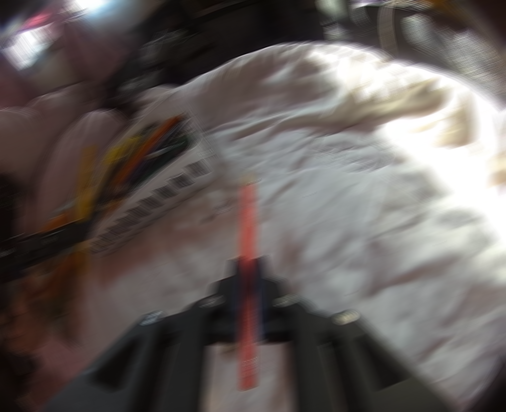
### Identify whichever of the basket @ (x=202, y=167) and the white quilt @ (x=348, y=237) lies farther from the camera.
basket

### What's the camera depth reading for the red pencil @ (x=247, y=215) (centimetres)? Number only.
13.2

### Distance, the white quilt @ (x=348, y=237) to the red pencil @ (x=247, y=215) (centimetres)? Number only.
7.1

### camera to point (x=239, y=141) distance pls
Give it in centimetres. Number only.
23.2

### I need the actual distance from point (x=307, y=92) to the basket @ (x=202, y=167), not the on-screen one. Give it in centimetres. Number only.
14.1

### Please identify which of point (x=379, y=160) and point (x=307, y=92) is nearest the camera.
point (x=379, y=160)

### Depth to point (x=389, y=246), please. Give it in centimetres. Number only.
10.0

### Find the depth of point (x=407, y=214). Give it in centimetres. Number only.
10.1

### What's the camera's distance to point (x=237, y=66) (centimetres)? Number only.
19.9

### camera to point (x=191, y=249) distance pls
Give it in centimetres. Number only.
19.6

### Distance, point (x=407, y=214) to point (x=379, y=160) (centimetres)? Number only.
5.0

